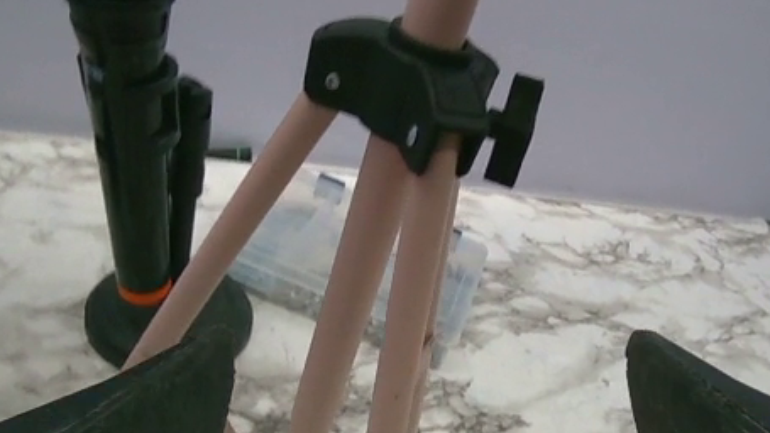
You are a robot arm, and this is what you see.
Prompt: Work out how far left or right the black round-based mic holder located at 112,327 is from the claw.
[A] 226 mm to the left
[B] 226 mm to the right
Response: A

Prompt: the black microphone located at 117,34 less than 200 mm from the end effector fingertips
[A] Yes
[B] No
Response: B

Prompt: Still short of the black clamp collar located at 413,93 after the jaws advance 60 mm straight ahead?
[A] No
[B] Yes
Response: B

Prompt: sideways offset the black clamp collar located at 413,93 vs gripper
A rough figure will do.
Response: 6 mm to the left

